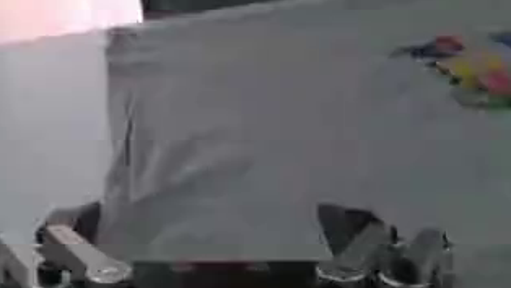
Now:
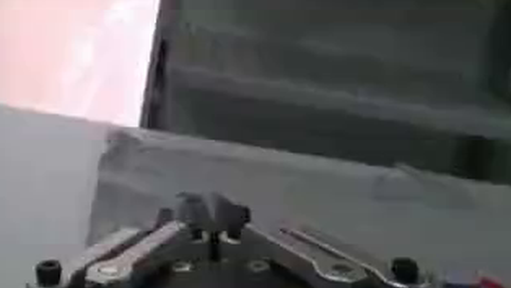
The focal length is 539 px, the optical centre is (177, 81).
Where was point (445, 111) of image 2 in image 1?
out of view
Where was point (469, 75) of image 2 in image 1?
out of view
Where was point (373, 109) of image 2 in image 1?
out of view
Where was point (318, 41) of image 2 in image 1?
out of view
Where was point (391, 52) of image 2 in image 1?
out of view
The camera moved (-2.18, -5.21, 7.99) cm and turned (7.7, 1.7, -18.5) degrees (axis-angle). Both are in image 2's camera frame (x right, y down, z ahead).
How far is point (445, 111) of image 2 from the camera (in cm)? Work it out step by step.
Same point in image 1: out of view, so can't triangulate
Depth by eye ≈ 116.4 cm
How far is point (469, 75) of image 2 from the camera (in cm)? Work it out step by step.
Same point in image 1: out of view, so can't triangulate
Depth by eye ≈ 152.5 cm
